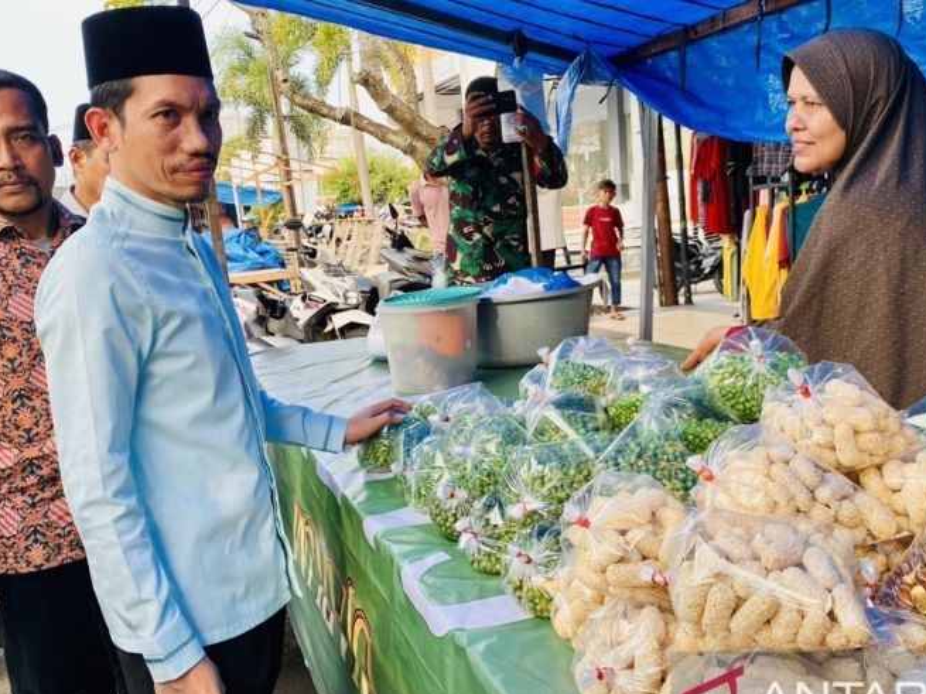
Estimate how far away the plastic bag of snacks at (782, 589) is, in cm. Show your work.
Opposite edges: (668, 583), (860, 583)
Actual size ≈ 21.9 cm
Size in pixels = 860 - 668 = 192 px
Focal length ≈ 750 px
Distance = focal length · actual size / size in pixels = 750 · 21.9 / 192 = 85.5 cm
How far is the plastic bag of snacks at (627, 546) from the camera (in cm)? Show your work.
Opposite edges: (651, 478), (561, 637)
Actual size ≈ 26.1 cm
Size in pixels = √((651 - 561)² + (637 - 478)²) = 183 px
Distance = focal length · actual size / size in pixels = 750 · 26.1 / 183 = 107.0 cm
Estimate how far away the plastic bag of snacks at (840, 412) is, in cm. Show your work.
Opposite edges: (789, 371), (884, 463)
Actual size ≈ 20.8 cm
Size in pixels = √((884 - 789)² + (463 - 371)²) = 132 px
Distance = focal length · actual size / size in pixels = 750 · 20.8 / 132 = 118.2 cm
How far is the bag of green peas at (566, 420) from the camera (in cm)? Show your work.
Opposite edges: (525, 424), (604, 414)
Actual size ≈ 17.7 cm
Size in pixels = √((604 - 525)² + (424 - 414)²) = 80 px
Distance = focal length · actual size / size in pixels = 750 · 17.7 / 80 = 165.9 cm
